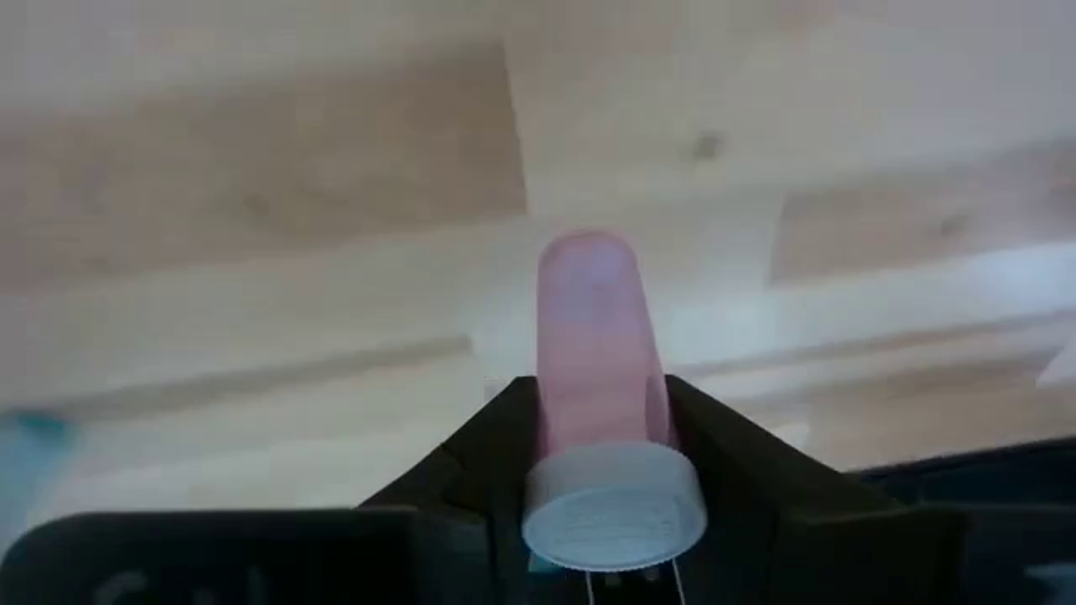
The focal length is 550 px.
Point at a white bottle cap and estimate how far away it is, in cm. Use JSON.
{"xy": [614, 518], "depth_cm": 7.5}
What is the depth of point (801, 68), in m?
0.136
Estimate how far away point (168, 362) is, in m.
0.176
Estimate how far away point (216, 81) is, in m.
0.123
